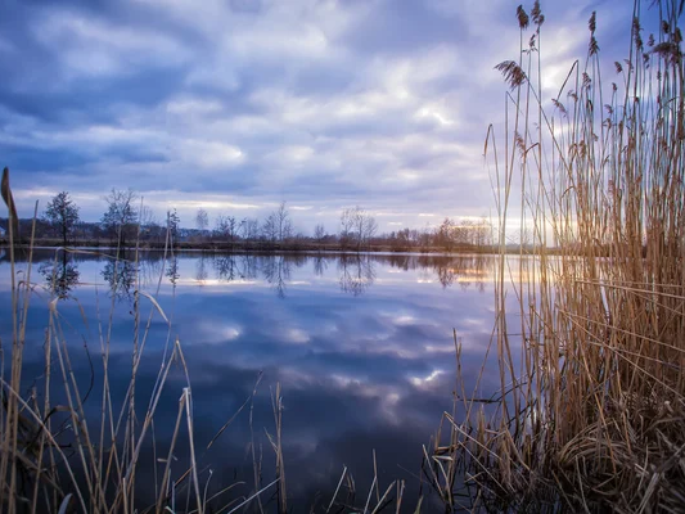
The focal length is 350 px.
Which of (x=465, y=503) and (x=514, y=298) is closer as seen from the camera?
(x=465, y=503)

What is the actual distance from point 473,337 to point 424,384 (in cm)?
229

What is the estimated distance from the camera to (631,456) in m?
1.36

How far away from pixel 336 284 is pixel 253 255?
21.3m

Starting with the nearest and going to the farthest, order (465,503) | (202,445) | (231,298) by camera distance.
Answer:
(465,503) < (202,445) < (231,298)

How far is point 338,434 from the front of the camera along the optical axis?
8.94ft

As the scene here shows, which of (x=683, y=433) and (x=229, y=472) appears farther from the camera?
(x=229, y=472)

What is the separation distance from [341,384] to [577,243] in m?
2.58

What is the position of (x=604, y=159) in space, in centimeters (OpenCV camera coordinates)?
(177, -65, 236)

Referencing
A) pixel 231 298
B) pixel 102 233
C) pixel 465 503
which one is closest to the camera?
pixel 465 503

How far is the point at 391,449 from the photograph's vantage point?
2519 mm

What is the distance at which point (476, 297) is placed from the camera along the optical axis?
983 centimetres

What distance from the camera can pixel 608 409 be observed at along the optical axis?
2.09m

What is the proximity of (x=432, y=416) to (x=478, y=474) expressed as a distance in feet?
3.24

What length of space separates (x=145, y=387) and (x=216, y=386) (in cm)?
67

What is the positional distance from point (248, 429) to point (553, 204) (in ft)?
8.98

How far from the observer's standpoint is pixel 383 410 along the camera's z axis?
315 centimetres

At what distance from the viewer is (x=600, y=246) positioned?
2281mm

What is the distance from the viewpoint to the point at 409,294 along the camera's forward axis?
1032cm

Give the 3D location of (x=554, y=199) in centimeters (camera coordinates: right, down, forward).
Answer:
(141, -38, 233)

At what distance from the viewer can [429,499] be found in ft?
6.54

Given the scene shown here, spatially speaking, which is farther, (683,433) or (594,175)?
(594,175)

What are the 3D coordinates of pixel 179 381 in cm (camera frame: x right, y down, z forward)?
(-167, 127, 356)
